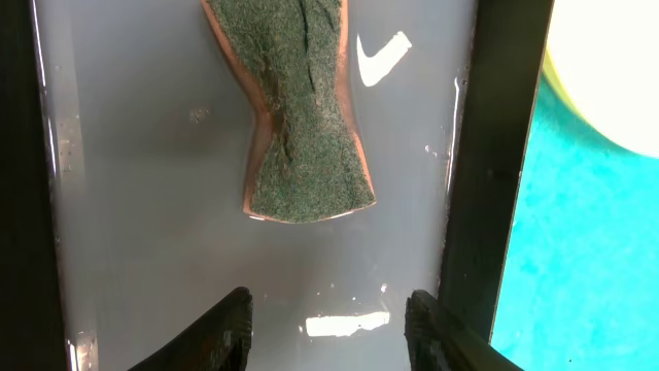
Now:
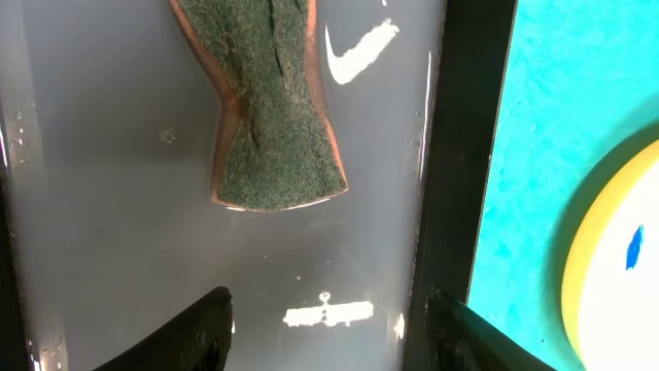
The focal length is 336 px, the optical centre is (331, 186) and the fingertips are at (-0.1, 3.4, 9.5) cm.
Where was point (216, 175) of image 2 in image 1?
[249, 186]
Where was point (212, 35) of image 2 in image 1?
[250, 54]
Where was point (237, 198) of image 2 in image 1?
[269, 210]
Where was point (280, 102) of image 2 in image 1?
[312, 118]
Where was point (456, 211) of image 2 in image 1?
[484, 227]
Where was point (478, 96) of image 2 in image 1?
[508, 112]
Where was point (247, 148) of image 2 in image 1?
[280, 162]
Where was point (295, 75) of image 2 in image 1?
[326, 91]
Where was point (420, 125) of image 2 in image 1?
[448, 138]
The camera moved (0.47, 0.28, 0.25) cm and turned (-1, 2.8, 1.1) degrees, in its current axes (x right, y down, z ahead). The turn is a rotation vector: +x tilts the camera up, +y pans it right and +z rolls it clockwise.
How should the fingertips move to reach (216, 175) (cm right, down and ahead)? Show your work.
Match in image 1: (249, 186)
Lens distortion: small
Corrected for the turn = (249, 186) rotated by (1, -2.8, -1.1) degrees = (231, 182)
Disparity in x = 231 − 216 = 15 px
Pixels from centre = 231 − 331 = -100 px
Depth = (focal length × move right − pixels from centre × move ahead) ÷ disparity = (336 × 0.47 − (-100) × 0.25) ÷ 15 = (157.92 − (-25)) ÷ 15 = 182.92 ÷ 15 = 12.2 cm
Right of the camera = (x − centre x) × depth ÷ focal length = (216 − 331) × 12.2 ÷ 336 = -4.2 cm
Down from the camera = (y − centre y) × depth ÷ focal length = (175 − 186) × 12.2 ÷ 336 = -0.4 cm
From the fingertips = (right, down, depth) − fingertips = (-4.2, -0.4, 12.2) − (-0.1, 3.4, 9.5) = (-4.1, -3.8, 2.7) cm
Between the fingers? no
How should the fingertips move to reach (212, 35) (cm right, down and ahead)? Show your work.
Match in image 1: (250, 54)
Lens distortion: small
Corrected for the turn = (250, 54) rotated by (1, -2.8, -1.1) degrees = (229, 47)
Disparity in x = 229 − 212 = 17 px
Pixels from centre = 229 − 331 = -102 px
Depth = (focal length × move right − pixels from centre × move ahead) ÷ disparity = (336 × 0.47 − (-102) × 0.25) ÷ 17 = (157.92 − (-25.5)) ÷ 17 = 183.42 ÷ 17 = 10.8 cm
Right of the camera = (x − centre x) × depth ÷ focal length = (212 − 331) × 10.8 ÷ 336 = -3.8 cm
Down from the camera = (y − centre y) × depth ÷ focal length = (35 − 186) × 10.8 ÷ 336 = -4.9 cm
From the fingertips = (right, down, depth) − fingertips = (-3.8, -4.9, 10.8) − (-0.1, 3.4, 9.5) = (-3.7, -8.3, 1.3) cm
Between the fingers? no
